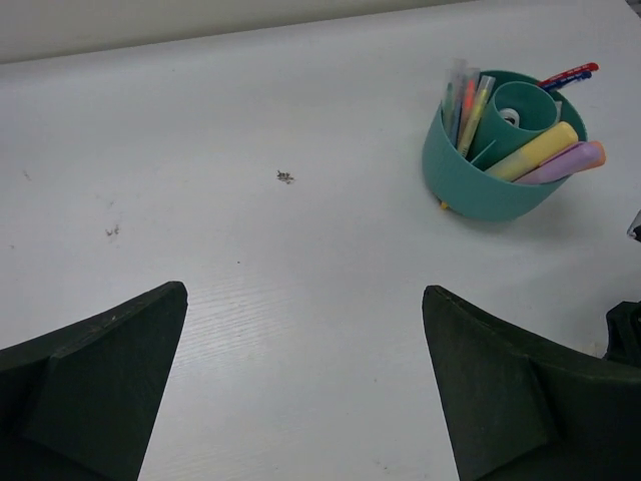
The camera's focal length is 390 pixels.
[request] What's the depth to the cup near (482, 184)?
a) 21 cm
b) 37 cm
[reply] b
[request] So which is further, the surface at (165, 130) or the yellow highlighter near (533, 153)?
a) the surface at (165, 130)
b) the yellow highlighter near (533, 153)
[reply] a
[request] Judging from the image, how far is the cup near (482, 184) from the yellow highlighter near (533, 153)?
a) 8 cm
b) 5 cm
c) 3 cm
[reply] b
[request] If you measured from the camera, how much farther would the surface at (612, 143) be than the surface at (277, 339)?
a) 12 cm
b) 19 cm
[reply] a
